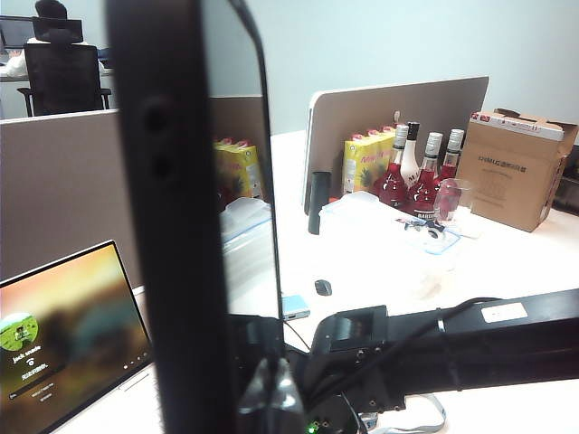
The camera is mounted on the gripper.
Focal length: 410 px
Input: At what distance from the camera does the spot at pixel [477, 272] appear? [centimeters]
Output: 95.3 cm
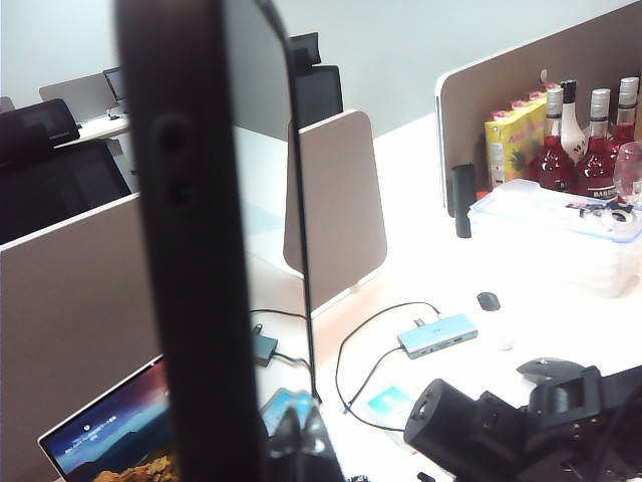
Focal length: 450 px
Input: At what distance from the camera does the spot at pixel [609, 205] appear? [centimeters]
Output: 77.1 cm
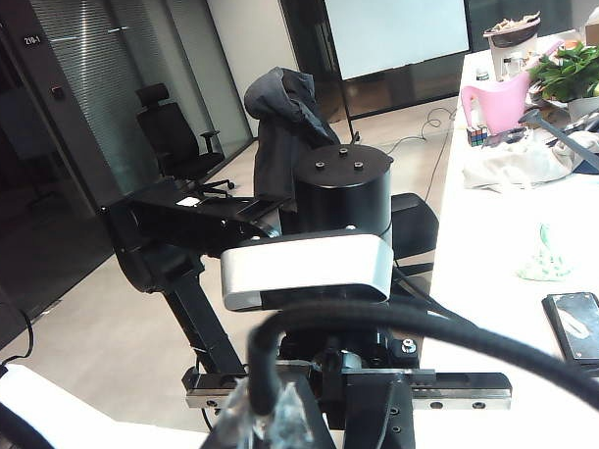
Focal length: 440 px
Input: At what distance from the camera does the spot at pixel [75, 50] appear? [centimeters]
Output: 369.0 cm
